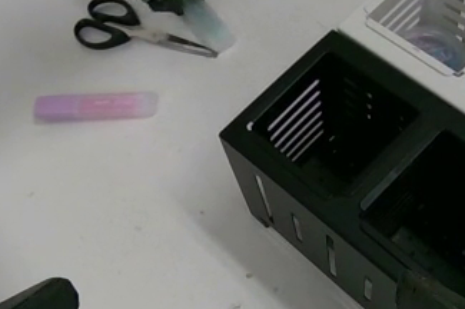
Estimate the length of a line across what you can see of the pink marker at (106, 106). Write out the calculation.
True size ≈ 11.7 cm
Edge pixels: (34, 109), (156, 105)
Apparent size = √((156 − 34)² + (109 − 105)²) = 122 px
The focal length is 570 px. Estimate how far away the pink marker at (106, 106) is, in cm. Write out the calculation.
Depth = focal length × true size ÷ apparent size = 570 × 11.7 ÷ 122 = 54.7 cm
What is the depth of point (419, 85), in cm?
34.5
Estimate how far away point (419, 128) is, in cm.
33.3
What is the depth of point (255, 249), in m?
0.46
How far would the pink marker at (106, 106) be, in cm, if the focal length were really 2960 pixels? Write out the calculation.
Depth = focal length × true size ÷ apparent size = 2960 × 11.7 ÷ 122 = 283.9 cm
